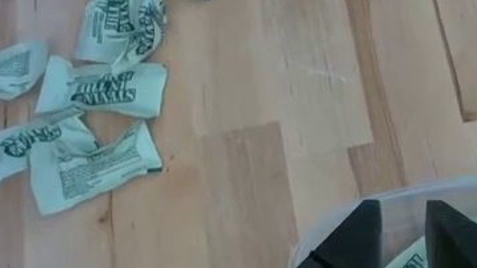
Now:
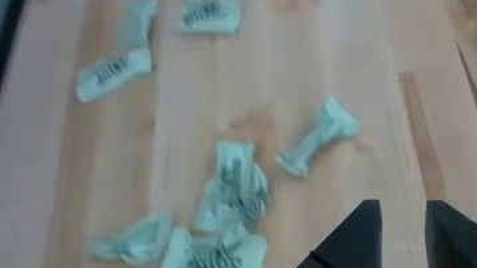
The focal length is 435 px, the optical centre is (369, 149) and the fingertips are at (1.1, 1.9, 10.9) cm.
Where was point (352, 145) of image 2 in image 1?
out of view
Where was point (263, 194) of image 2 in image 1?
[156, 13]
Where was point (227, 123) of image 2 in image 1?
out of view
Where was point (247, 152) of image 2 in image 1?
out of view
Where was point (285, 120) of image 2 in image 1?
out of view
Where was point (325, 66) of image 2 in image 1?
out of view
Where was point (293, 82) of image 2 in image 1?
out of view
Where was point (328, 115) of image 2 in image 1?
out of view
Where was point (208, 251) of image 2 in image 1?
[95, 83]
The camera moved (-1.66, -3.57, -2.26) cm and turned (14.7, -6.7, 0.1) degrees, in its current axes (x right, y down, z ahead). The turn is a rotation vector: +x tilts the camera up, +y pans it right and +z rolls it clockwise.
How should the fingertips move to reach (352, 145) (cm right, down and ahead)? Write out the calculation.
Match in image 1: out of view, so can't triangulate
Estimated depth ≈ 27.5 cm
Right of the camera = (x - centre x) * depth / focal length = (352 - 369) * 27.5 / 435 = -1.1 cm
Down from the camera = (y - centre y) * depth / focal length = (145 - 149) * 27.5 / 435 = -0.3 cm
Offset = (right, down, depth) - fingertips = (-1.1, -0.3, 27.5) - (1.1, 1.9, 10.9) = (-2.2, -2.2, 16.6) cm
Between the fingers? no
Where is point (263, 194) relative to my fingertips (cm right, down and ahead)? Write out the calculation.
Match in image 1: (156, 13)
Lens distortion: small
With the camera's turn undone = (156, 13) rotated by (-14.7, 6.7, -0.1) degrees = (224, 133)
Disparity in y = 133 - 194 = -61 px
Pixels from centre = 133 - 149 = -16 px
Depth = (focal length * move down - pixels from centre * move ahead) / disparity = (435 * (-3.57) - (-16) * (-2.26)) / (-61) = (-1552.95 - 36.16) / (-61) = -1589.11 / (-61) = 26.1 cm
Right of the camera = (x - centre x) * depth / focal length = (263 - 369) * 26.1 / 435 = -6.4 cm
Down from the camera = (y - centre y) * depth / focal length = (194 - 149) * 26.1 / 435 = 2.7 cm
Offset = (right, down, depth) - fingertips = (-6.4, 2.7, 26.1) - (1.1, 1.9, 10.9) = (-7.5, 0.8, 15.2) cm
Between the fingers? no
